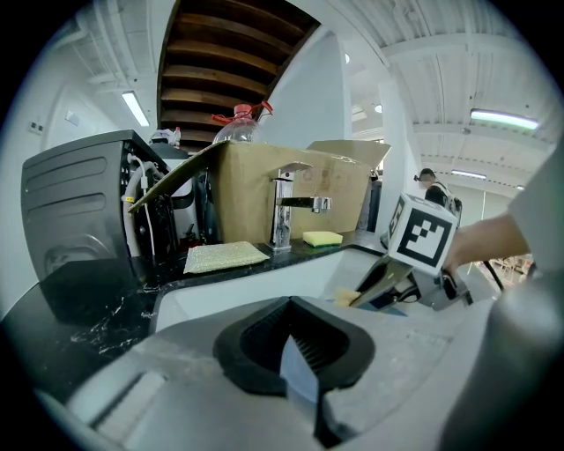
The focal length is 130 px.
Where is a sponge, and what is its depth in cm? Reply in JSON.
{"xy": [314, 239], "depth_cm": 32.1}
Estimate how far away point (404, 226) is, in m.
0.114
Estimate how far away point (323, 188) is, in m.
0.375
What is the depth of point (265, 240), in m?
0.335
